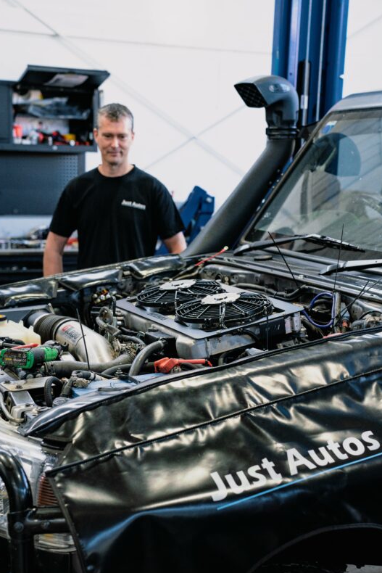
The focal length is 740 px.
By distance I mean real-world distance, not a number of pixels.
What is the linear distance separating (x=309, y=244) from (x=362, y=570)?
4.61 feet

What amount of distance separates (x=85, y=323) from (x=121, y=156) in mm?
1599

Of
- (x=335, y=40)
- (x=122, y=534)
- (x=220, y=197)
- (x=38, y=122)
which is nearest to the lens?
(x=122, y=534)

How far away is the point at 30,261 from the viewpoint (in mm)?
7126

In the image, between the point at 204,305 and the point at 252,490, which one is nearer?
the point at 252,490

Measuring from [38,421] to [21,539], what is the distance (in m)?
0.29

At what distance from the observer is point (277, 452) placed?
1602mm

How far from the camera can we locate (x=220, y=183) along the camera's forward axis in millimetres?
9754

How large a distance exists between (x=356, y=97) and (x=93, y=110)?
455 cm

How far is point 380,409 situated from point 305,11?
3955 mm

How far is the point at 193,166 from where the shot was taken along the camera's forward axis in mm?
9526

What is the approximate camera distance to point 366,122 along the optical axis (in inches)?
129

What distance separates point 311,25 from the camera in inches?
201

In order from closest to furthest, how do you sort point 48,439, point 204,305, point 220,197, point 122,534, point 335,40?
point 122,534 → point 48,439 → point 204,305 → point 335,40 → point 220,197

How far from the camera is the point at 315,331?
8.36ft

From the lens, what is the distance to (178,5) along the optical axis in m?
9.29

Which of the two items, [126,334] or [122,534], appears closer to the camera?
[122,534]

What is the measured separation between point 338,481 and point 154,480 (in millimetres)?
409

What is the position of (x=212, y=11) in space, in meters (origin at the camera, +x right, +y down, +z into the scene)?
(0.27, -3.48, 9.51)

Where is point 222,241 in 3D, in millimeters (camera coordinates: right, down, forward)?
(162, -235, 3860)

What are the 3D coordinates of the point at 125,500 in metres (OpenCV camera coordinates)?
(-0.13, 0.42, 1.45)

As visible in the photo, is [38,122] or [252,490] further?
[38,122]

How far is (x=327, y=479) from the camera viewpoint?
160 centimetres
